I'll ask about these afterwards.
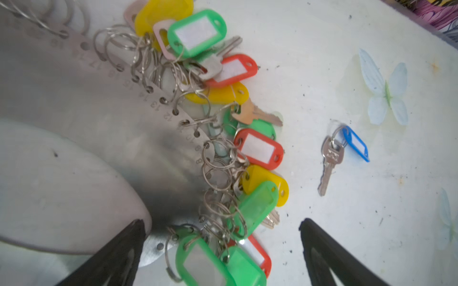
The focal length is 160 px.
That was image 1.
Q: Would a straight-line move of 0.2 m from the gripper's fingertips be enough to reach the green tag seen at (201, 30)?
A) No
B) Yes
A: B) Yes
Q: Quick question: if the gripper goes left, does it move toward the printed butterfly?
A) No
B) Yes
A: A) No
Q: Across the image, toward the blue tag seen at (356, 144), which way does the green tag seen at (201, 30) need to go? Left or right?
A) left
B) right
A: B) right
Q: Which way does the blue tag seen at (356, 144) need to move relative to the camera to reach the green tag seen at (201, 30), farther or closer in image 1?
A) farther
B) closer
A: B) closer
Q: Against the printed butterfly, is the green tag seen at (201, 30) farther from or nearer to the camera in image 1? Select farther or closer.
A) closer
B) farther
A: A) closer
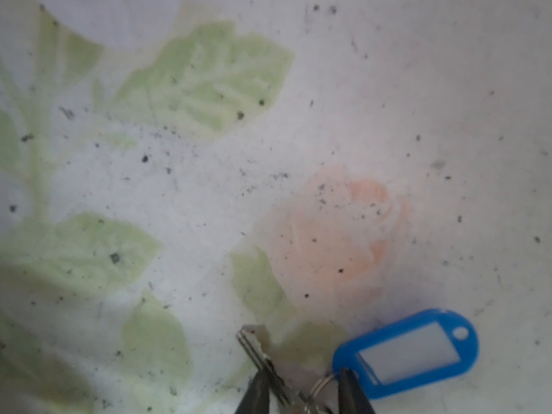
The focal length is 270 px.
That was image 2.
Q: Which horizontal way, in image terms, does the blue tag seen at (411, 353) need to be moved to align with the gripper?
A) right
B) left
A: B) left
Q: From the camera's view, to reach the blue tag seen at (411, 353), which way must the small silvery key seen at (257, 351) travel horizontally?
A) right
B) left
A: A) right
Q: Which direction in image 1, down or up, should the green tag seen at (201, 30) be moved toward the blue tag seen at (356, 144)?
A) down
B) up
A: A) down
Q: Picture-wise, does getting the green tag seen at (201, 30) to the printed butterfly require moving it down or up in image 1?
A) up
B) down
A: B) down
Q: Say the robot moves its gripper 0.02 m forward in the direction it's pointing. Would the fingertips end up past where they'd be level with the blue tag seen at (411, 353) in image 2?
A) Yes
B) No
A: A) Yes
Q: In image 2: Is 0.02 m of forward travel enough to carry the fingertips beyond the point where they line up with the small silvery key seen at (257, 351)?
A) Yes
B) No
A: A) Yes
